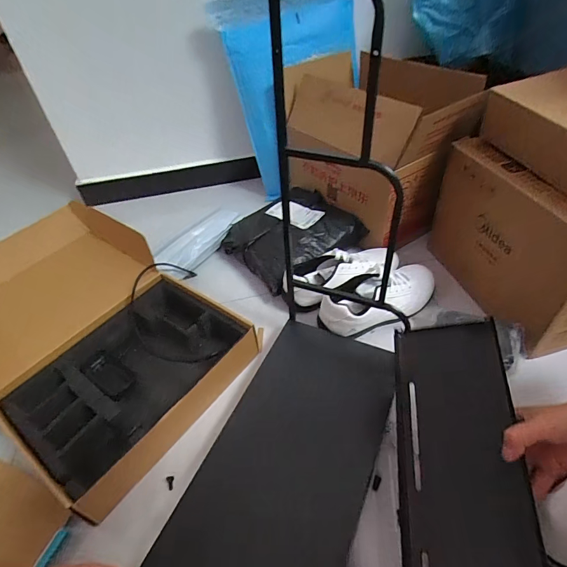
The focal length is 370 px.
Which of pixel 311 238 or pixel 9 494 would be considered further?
pixel 311 238

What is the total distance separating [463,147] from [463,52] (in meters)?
0.33

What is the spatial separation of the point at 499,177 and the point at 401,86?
1.021 ft

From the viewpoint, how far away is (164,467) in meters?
0.57

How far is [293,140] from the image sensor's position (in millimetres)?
887

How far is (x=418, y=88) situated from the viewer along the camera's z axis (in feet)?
2.72

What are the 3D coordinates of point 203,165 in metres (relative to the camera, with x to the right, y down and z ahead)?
(-0.243, -0.357, 1.132)

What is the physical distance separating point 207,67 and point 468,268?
80.4 cm

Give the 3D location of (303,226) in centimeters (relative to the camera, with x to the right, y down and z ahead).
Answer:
(4.6, -13.1, 86.0)

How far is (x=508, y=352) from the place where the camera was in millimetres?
622

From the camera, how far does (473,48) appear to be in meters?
0.88

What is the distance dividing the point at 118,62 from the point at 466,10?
2.854 feet

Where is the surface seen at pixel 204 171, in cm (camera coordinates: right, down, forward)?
(-23.9, -33.9, 113.6)

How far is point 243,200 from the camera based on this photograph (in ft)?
3.83

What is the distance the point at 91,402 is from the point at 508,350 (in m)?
0.68

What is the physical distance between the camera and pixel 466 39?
877 mm

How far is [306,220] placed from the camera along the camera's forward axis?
2.879 feet

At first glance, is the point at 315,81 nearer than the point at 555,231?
No

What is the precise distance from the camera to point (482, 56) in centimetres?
87.8

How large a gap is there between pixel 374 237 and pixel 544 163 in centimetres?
36.6

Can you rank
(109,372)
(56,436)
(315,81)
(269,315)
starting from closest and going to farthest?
(56,436)
(109,372)
(269,315)
(315,81)

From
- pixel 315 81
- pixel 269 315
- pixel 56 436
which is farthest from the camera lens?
pixel 315 81

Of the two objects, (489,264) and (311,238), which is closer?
(489,264)
